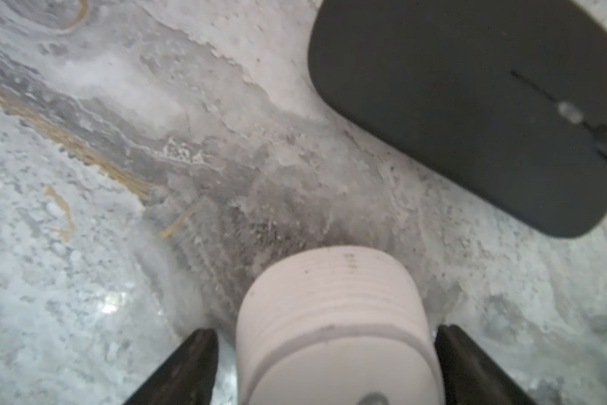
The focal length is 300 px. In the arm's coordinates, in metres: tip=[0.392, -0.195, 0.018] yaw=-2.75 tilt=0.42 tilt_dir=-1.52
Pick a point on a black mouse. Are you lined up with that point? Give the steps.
Black mouse: pixel (459, 58)
Spot straight below the gripper: (327, 335)
Error right in the picture: about 0.036 m
Error up in the picture: about 0.079 m
Picture right, in the arm's axes = (cos(yaw), sin(yaw)) = (cos(-2.75), sin(-2.75)) = (-0.924, -0.382)
Picture up, in the arm's axes = (-sin(yaw), cos(yaw)) = (0.382, -0.924)
Move = error right * picture right + error up * picture up = 0.036 * (-0.924, -0.382) + 0.079 * (0.382, -0.924) = (-0.003, -0.087) m
Goal = tip + move = (0.392, -0.195) + (-0.003, -0.087) = (0.389, -0.282) m
Distance to move = sqrt((-0.003)^2 + (-0.087)^2) = 0.087 m
Lined up (within 0.02 m)? 0.087 >= 0.02, so no
